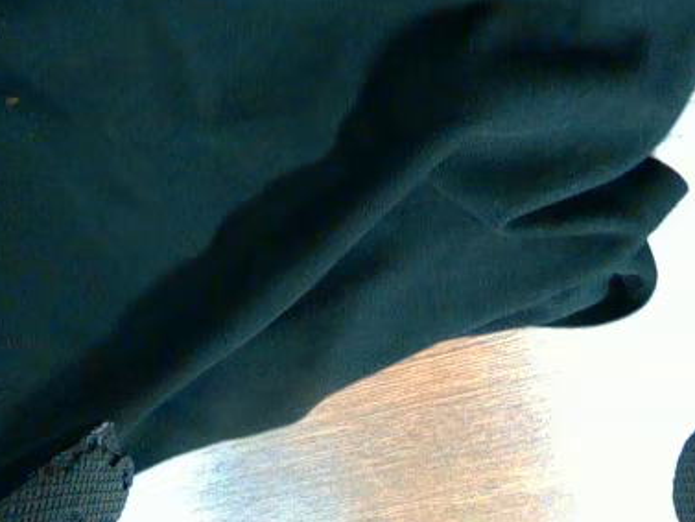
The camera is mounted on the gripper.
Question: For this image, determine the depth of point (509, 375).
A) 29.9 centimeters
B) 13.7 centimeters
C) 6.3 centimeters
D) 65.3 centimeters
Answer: A)

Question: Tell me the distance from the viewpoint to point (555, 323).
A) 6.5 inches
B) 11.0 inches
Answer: B)

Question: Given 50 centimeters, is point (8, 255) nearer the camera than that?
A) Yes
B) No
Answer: A)

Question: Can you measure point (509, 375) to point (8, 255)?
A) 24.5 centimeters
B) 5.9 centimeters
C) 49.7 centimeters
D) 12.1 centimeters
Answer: A)

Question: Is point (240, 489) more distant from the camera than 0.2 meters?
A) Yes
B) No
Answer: A)

